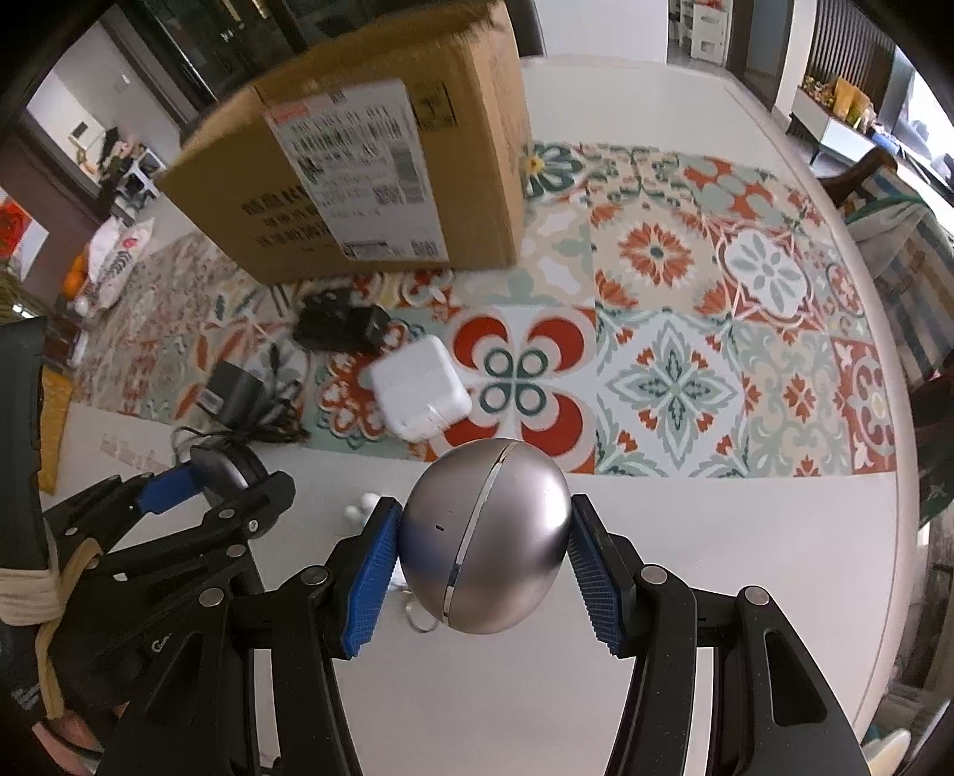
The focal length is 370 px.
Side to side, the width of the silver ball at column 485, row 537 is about 0.05 meters.
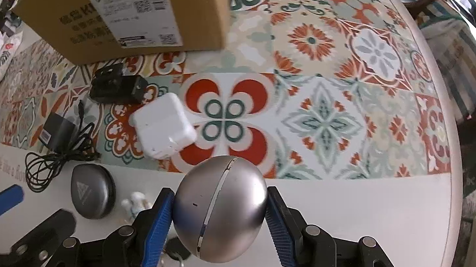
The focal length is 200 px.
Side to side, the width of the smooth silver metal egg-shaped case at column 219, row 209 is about 0.05 meters.
